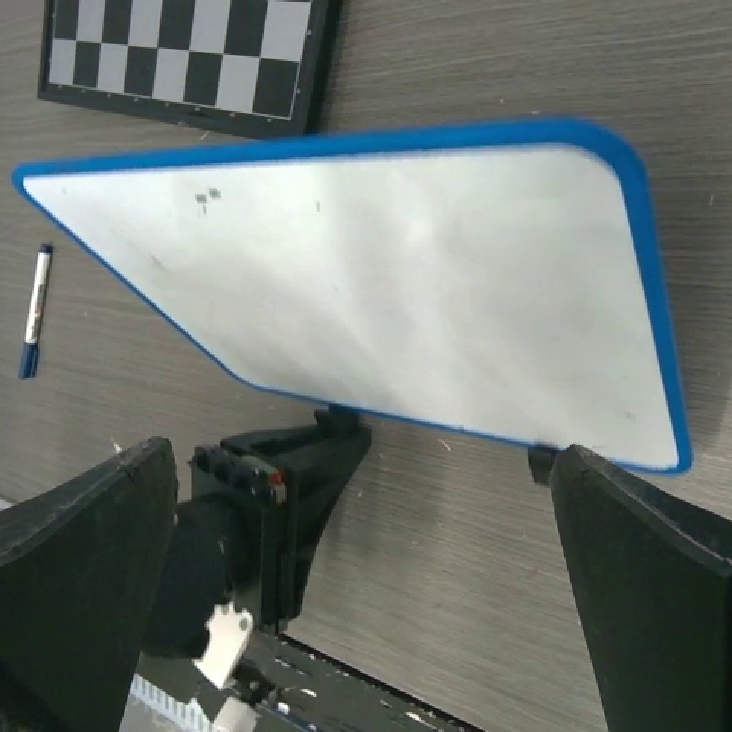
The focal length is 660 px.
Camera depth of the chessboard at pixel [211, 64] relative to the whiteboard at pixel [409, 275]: farther.
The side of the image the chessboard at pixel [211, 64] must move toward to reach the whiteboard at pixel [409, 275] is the right.
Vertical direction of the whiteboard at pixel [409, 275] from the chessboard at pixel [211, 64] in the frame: down
